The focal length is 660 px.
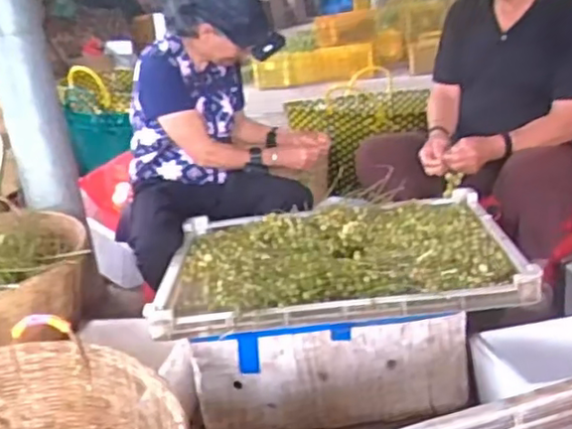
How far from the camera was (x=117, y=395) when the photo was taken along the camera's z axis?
1.318 metres

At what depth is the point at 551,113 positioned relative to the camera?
5.838 feet

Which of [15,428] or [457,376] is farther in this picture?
[457,376]

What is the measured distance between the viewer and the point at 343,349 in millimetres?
1521

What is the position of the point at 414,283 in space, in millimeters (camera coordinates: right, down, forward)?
(287, 154, 1474)

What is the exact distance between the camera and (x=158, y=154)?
213.7 cm

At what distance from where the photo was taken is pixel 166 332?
1442mm

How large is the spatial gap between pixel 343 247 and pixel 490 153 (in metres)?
0.501

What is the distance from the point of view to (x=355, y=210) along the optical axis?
1.867 metres

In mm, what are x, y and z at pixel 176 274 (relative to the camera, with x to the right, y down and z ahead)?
(-277, 152, 1698)

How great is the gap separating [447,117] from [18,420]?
4.958 feet

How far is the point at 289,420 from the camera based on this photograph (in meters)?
1.604

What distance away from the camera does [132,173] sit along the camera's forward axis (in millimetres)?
2152

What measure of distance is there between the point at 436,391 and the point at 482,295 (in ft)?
1.085

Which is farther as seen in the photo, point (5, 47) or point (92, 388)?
point (5, 47)

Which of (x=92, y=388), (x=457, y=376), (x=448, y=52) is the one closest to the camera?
(x=92, y=388)

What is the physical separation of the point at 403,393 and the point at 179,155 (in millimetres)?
1027

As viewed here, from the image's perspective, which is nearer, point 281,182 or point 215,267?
point 215,267

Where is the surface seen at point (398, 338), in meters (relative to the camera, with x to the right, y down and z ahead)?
(0.260, 0.285, 1.523)

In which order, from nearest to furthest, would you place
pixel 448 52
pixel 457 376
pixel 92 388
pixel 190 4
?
1. pixel 92 388
2. pixel 457 376
3. pixel 190 4
4. pixel 448 52

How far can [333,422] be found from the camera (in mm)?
1598

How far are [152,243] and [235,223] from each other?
12.09 inches

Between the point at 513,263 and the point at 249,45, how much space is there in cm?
97.7
